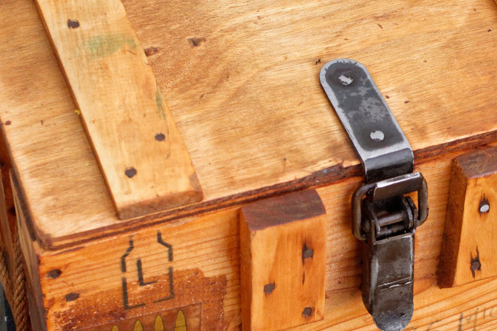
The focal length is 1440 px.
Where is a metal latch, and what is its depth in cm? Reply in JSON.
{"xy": [378, 193], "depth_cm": 82.5}
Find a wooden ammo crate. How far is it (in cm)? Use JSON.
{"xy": [269, 173], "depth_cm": 81.1}
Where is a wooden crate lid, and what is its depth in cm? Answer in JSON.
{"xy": [281, 25], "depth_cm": 88.1}
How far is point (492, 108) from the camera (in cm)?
85.3
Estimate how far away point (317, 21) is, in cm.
88.5
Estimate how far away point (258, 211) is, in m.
0.808
